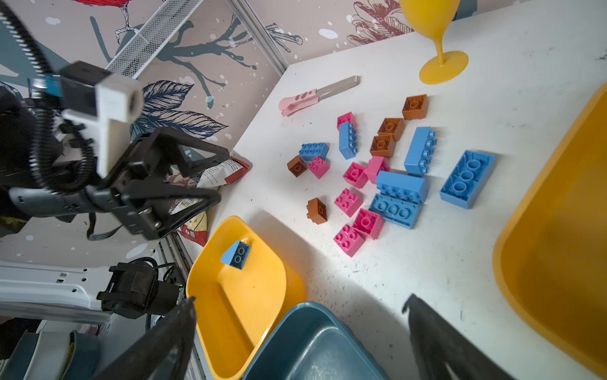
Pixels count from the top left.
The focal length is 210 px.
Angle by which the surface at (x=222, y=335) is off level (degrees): 79°
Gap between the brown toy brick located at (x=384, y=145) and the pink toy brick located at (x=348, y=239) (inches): 4.8 in
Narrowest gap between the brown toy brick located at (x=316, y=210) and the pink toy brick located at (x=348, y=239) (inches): 1.7 in
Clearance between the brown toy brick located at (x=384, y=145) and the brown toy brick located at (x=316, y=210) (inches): 4.5 in
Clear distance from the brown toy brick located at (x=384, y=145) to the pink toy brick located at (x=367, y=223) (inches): 3.7 in
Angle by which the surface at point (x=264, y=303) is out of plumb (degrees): 89°
